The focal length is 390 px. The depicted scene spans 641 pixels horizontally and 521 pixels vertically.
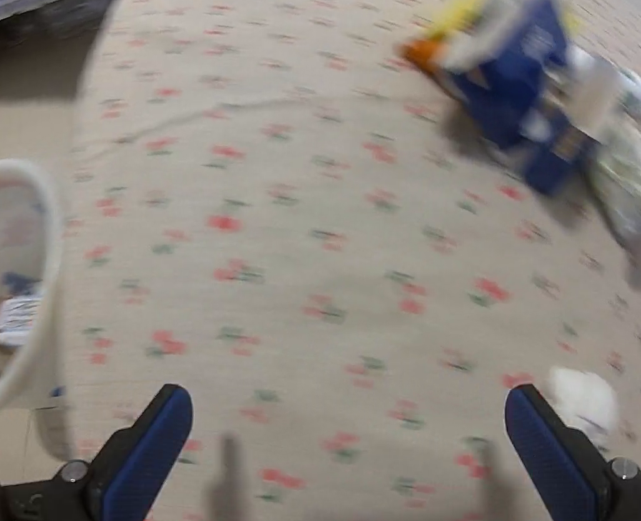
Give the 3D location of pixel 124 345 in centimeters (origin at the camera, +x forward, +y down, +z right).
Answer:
(16.1, 3.8, -9.2)

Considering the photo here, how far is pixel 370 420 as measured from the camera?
146 mm

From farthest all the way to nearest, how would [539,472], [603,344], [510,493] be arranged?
[603,344], [510,493], [539,472]

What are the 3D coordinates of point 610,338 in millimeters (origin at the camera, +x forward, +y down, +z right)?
(162, 40, 156)

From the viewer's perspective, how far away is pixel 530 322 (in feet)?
0.539

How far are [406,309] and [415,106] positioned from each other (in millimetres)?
124

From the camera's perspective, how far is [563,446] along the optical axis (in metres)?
0.068

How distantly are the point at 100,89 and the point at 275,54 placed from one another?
13.2 centimetres

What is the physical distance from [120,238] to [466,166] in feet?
0.618

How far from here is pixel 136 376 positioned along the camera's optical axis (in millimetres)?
155

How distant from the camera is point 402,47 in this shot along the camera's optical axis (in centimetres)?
23.3

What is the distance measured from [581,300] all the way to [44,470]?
25.51 inches

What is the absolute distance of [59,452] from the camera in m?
0.299

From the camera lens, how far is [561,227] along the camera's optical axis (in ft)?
0.609

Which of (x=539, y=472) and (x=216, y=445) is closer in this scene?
(x=539, y=472)

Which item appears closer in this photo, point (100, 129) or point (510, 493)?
point (510, 493)

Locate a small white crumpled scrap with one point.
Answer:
(581, 396)

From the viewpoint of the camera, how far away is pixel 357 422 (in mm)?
146
